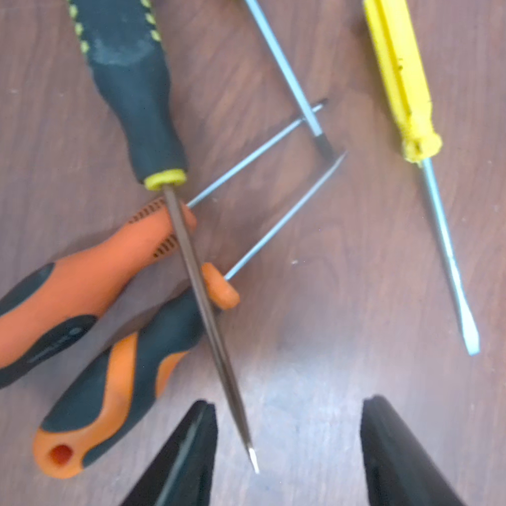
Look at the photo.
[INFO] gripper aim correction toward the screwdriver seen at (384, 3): Right 37mm, up 99mm
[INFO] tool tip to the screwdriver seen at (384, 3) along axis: 93mm
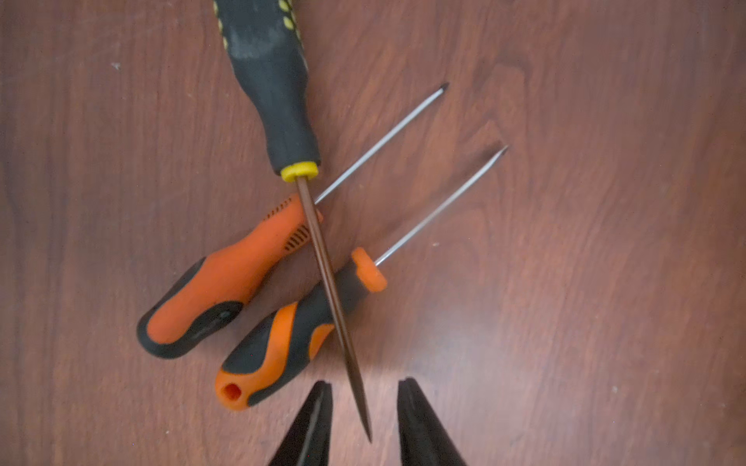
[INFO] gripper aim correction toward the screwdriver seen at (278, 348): Left 33mm, up 10mm
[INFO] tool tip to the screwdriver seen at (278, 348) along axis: 8mm
